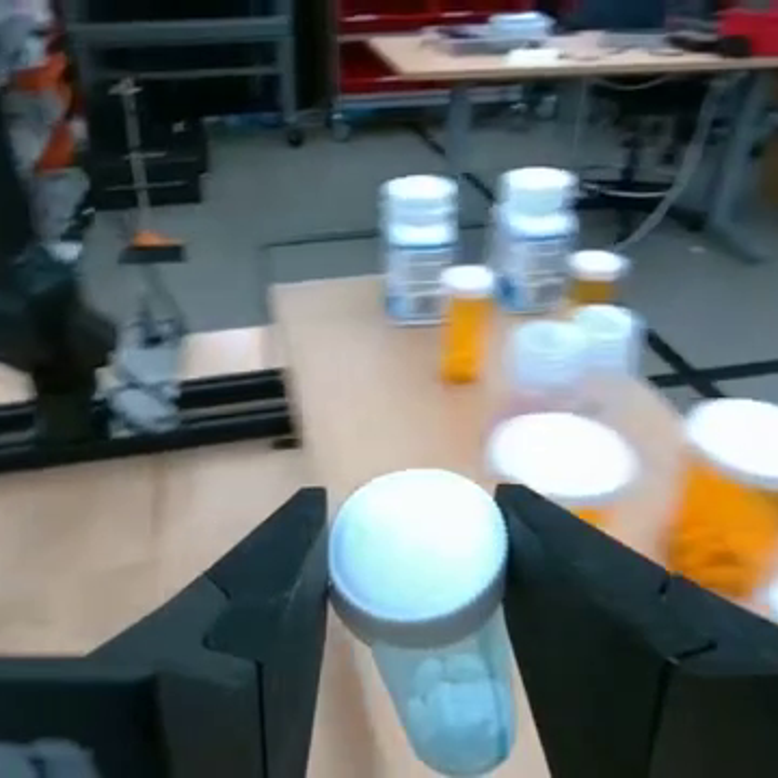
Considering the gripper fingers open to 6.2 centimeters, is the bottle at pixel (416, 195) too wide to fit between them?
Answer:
No.
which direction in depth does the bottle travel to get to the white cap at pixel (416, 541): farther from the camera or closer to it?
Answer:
closer
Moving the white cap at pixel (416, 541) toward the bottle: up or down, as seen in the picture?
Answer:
up
